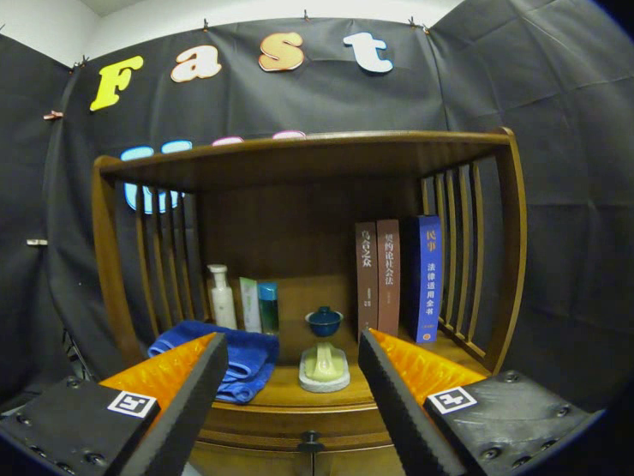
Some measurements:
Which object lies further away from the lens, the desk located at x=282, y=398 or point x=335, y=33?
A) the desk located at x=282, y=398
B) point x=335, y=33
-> B
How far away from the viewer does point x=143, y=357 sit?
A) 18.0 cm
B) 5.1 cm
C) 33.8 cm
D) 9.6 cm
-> C
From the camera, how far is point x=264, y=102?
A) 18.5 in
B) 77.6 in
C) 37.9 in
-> C
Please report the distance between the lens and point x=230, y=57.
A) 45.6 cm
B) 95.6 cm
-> B
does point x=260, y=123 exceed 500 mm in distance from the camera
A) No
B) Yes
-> B
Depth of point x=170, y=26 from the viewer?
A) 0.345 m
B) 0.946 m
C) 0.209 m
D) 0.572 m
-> B
